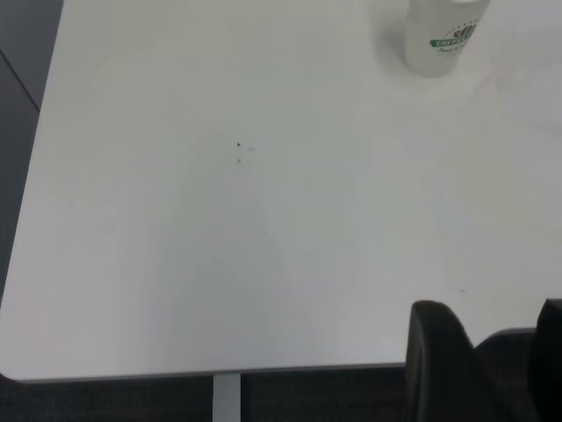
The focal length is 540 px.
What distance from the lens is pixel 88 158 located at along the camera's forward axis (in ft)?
1.88

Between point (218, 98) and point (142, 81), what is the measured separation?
92 mm

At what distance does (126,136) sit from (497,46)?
0.43 meters

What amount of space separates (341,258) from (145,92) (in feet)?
0.97

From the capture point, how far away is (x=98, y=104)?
60.5 centimetres

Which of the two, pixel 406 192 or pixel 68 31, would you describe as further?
pixel 68 31

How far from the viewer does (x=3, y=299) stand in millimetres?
504

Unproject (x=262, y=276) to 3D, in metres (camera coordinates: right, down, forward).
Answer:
(-0.023, 0.056, 0.506)

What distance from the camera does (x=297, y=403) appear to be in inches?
46.86

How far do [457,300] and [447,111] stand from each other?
0.22m

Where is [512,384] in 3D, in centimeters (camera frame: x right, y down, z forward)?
(49.0, 36.4, 118.2)

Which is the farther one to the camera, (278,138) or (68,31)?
(68,31)

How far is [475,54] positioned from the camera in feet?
2.05

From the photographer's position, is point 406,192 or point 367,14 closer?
point 406,192

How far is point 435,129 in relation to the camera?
0.58 m

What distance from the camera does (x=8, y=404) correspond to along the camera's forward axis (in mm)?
1230

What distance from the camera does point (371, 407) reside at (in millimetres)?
1185

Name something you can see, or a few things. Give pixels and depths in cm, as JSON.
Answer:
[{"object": "white leg", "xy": [226, 399], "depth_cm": 115.4}]
